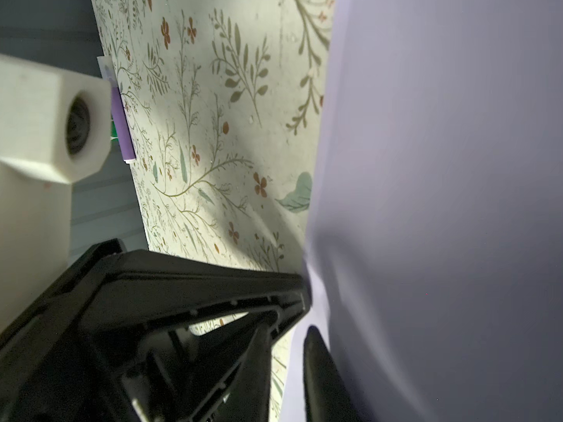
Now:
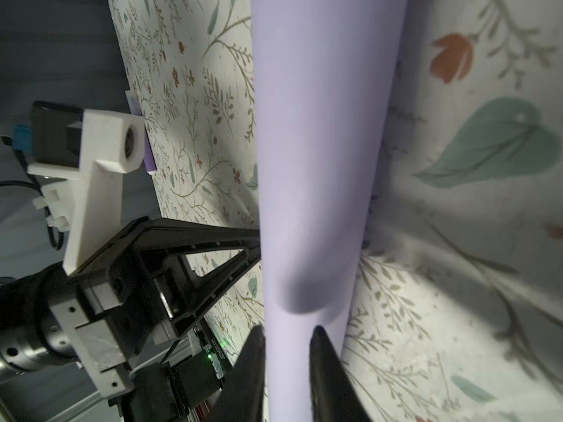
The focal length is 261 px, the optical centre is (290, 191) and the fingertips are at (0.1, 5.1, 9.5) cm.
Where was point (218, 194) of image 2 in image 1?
[223, 204]
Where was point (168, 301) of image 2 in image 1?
[144, 406]
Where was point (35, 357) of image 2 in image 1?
out of view
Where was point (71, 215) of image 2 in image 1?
out of view
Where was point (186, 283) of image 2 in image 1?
[175, 354]
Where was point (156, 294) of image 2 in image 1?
[125, 404]
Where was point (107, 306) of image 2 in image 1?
out of view
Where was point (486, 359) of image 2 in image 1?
out of view
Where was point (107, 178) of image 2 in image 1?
[33, 188]
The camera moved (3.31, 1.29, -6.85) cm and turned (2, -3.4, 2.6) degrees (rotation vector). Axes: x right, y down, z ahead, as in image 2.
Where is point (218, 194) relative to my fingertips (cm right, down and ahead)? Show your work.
Same point in image 1: (223, 204)
Lens distortion: small
Without the rotation = (223, 204) rotated by (-2, 3.4, -2.6) degrees = (240, 216)
Parallax in x = 240 - 218 = 22 px
Pixels from centre = 240 - 290 = -50 px
Depth = (focal length · move right - pixels from centre · move ahead) / parallax = (261 · 3.31 - (-50) · (-6.85)) / 22 = (863.91 - 342.5) / 22 = 521.41 / 22 = 23.7 cm
Right of the camera = (x - centre x) · depth / focal length = (218 - 290) · 23.7 / 261 = -6.5 cm
Down from the camera = (y - centre y) · depth / focal length = (194 - 191) · 23.7 / 261 = 0.3 cm
From the fingertips = (right, down, depth) - fingertips = (-6.5, 0.3, 23.7) - (0.1, 5.1, 9.5) = (-6.6, -4.8, 14.2) cm
Would the fingertips close on that exact spot? no
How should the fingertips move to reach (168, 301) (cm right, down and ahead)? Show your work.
Same point in image 1: (144, 406)
Lens distortion: small
Without the rotation = (144, 406) rotated by (-2, 3.4, -2.6) degrees = (170, 421)
Parallax in y = 421 - 301 = 120 px
Pixels from centre = 421 - 191 = 230 px
Depth = (focal length · move down - pixels from centre · move ahead) / parallax = (261 · 1.29 - 230 · (-6.85)) / 120 = (336.69 - (-1575.5)) / 120 = 1912.19 / 120 = 15.9 cm
Right of the camera ≈ -7.5 cm
Down from the camera ≈ 6.3 cm
From the fingertips = (right, down, depth) - fingertips = (-7.5, 6.3, 15.9) - (0.1, 5.1, 9.5) = (-7.6, 1.2, 6.4) cm
Would the fingertips close on that exact spot? no
